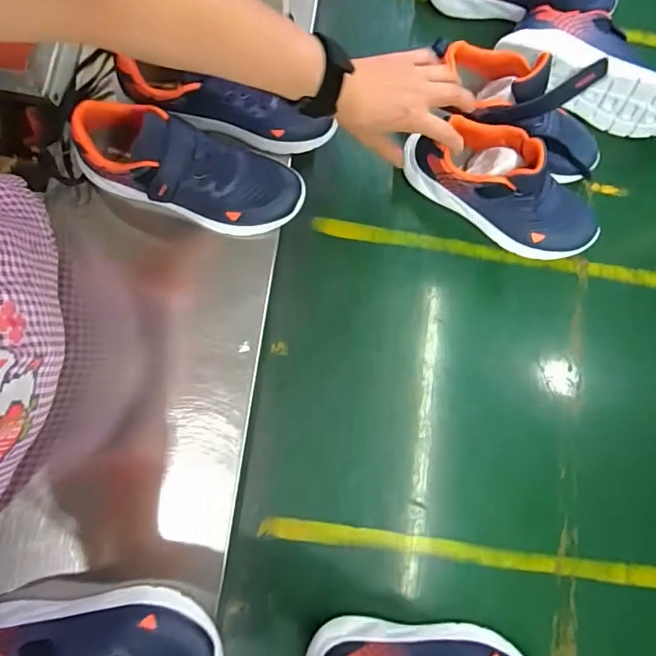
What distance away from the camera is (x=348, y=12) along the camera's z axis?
603 millimetres

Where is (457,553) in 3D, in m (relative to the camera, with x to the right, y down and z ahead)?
(0.148, 0.251, 0.572)

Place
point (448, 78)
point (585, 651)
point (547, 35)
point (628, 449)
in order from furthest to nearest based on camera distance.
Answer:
point (585, 651) > point (628, 449) > point (547, 35) > point (448, 78)

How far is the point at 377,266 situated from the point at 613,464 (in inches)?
18.02

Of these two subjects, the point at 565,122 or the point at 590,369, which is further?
the point at 590,369

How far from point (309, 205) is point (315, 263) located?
0.239 ft

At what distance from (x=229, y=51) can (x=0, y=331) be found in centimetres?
27.3

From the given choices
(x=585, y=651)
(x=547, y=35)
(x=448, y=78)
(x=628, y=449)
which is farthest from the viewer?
(x=585, y=651)

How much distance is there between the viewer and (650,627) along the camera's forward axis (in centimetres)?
92.1

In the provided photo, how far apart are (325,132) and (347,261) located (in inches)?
6.20

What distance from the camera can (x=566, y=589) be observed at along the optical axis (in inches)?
22.56

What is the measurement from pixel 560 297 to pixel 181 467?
0.50 meters

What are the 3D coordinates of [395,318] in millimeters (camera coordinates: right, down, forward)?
(84, -16, 587)

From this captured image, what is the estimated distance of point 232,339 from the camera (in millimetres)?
541

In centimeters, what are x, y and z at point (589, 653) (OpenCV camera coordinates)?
(46.7, 56.9, 91.1)

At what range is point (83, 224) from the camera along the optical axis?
54.5 centimetres

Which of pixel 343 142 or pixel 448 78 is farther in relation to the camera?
pixel 343 142

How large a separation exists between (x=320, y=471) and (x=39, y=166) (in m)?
0.68

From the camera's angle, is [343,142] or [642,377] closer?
[343,142]

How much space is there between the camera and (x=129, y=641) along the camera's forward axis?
18.74 inches

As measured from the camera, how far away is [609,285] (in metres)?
0.76

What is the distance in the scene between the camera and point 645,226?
94.7 cm

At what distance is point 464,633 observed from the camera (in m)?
0.56
